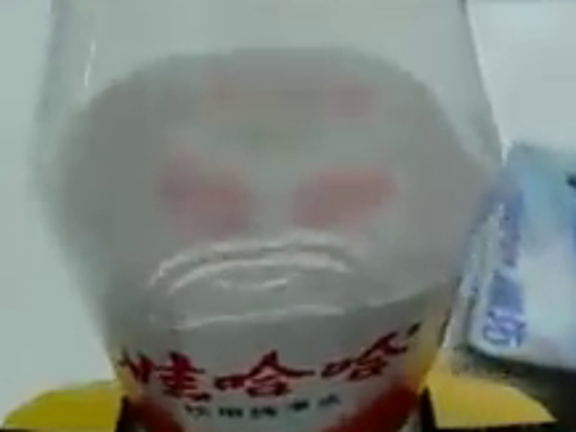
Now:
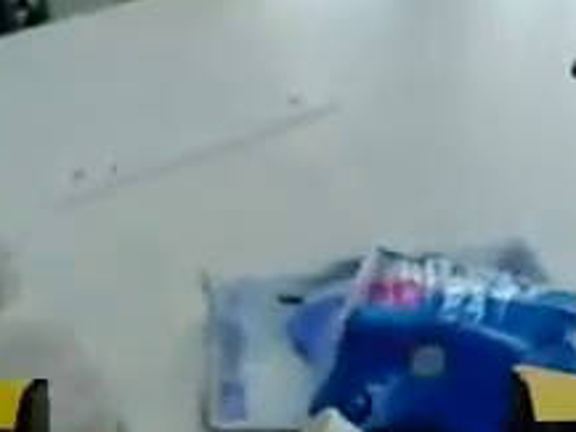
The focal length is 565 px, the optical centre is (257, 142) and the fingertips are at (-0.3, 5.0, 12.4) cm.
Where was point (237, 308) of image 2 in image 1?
[519, 181]
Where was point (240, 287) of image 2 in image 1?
[521, 155]
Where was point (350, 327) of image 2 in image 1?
out of view
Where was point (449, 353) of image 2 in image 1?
out of view
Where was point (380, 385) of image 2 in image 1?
out of view
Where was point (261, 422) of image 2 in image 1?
[540, 351]
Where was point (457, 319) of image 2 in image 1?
out of view
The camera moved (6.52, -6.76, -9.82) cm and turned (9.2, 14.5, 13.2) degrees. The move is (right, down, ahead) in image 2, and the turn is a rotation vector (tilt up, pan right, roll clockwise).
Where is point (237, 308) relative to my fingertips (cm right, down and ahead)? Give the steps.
In image 1: (519, 181)
Lens distortion: too large to triangulate
Depth by eye ≈ 32.2 cm
Right of the camera ≈ -1.2 cm
Down from the camera ≈ 9.8 cm
Offset = (right, down, depth) - fingertips = (-1.2, 9.8, 32.2) - (-0.3, 5.0, 12.4) = (-0.9, 4.8, 19.8) cm
Would closing now pinch that exact spot? no
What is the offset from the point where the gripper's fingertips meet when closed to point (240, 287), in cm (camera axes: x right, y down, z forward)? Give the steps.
In image 1: (521, 155)
Lens distortion: too large to triangulate
Depth by eye ≈ 34.0 cm
Right of the camera ≈ -1.1 cm
Down from the camera ≈ 9.0 cm
Offset = (right, down, depth) - fingertips = (-1.1, 9.0, 34.0) - (-0.3, 5.0, 12.4) = (-0.8, 4.0, 21.6) cm
Would closing now pinch that exact spot? no
